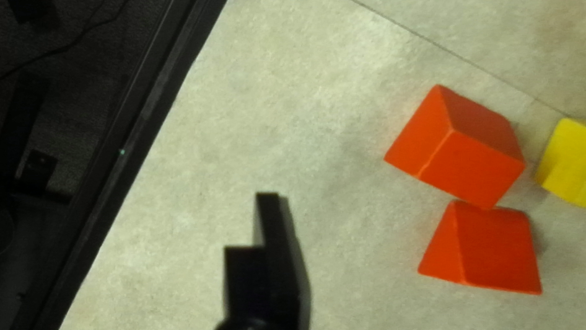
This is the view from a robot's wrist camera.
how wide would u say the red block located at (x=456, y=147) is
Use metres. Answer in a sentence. That'd be about 0.048 meters.
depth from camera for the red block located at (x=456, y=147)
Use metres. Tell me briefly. 0.263 meters, roughly.
